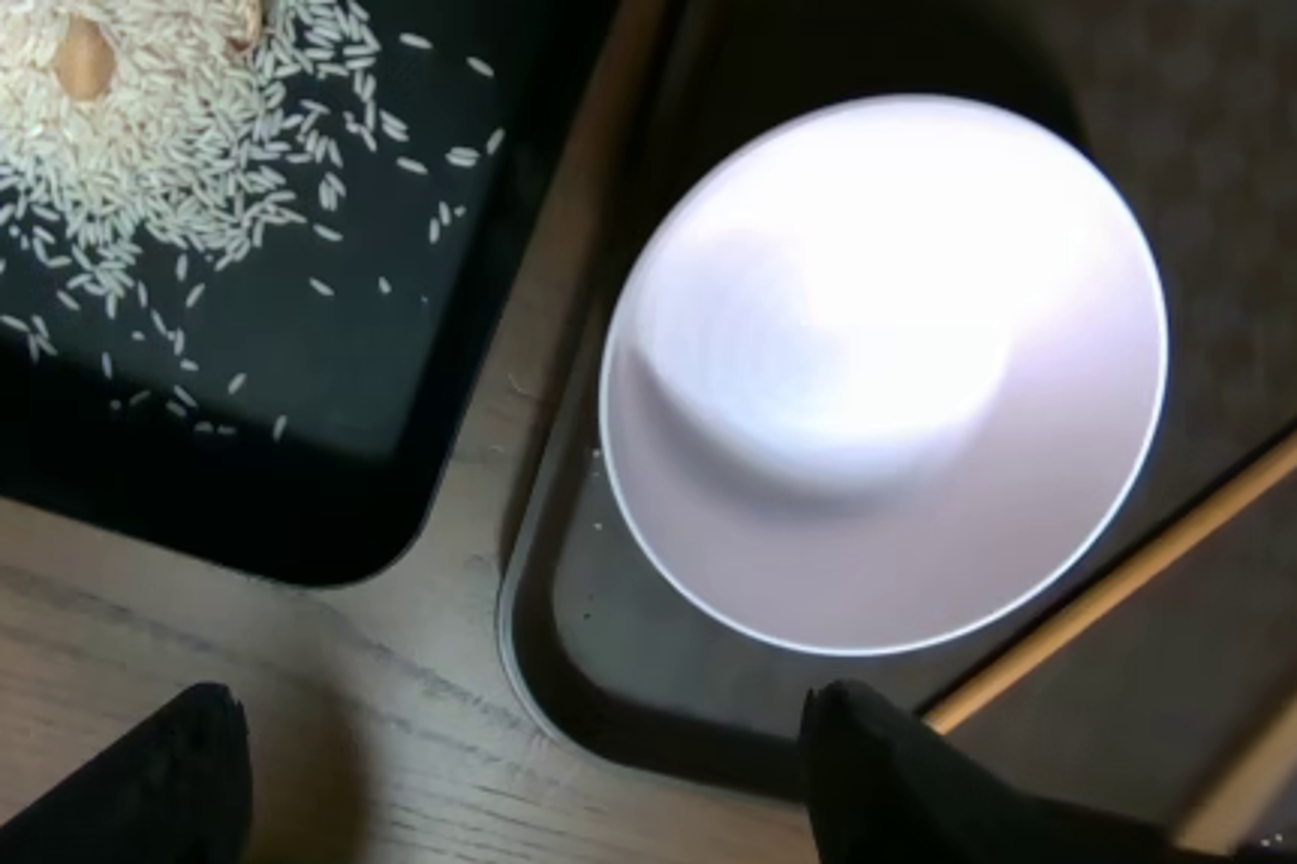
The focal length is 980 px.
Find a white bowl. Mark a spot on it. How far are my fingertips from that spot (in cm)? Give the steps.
Where the fingertips would meet: at (509, 733), depth ≈ 9.5 cm
White bowl: at (883, 383), depth ≈ 24.4 cm
Forward = object depth - fingertip depth = 24.4 - 9.5 = 14.9 cm
Right of the fingertips ≈ 9.2 cm
Down from the fingertips ≈ -3.5 cm
Distance = √(forward² + right² + down²) = √(14.9² + 9.2² + (-3.5)²) = 17.9 cm
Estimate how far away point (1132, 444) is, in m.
0.21
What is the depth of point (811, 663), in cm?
27.2
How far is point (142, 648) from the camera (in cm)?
26.5
